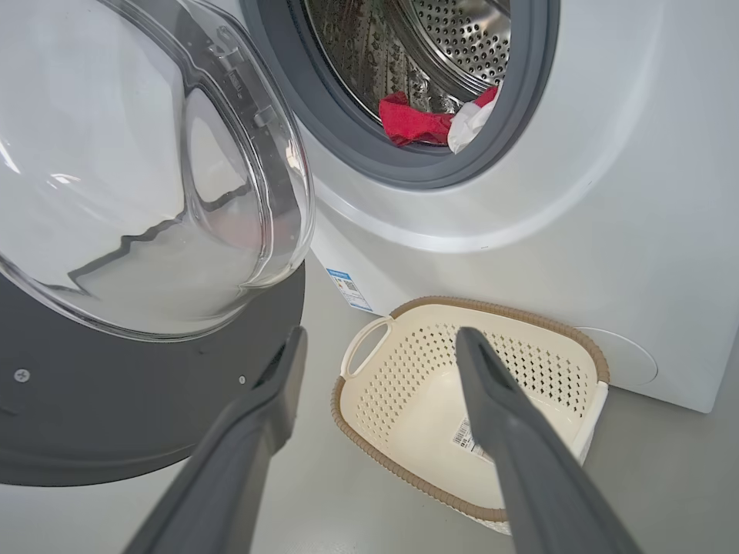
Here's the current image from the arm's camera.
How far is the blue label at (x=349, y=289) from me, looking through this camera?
735 millimeters
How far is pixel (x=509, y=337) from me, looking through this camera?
470 millimeters
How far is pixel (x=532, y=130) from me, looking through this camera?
300 millimeters
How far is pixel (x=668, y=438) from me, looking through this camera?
404 millimeters
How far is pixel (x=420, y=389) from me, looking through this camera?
572 millimeters
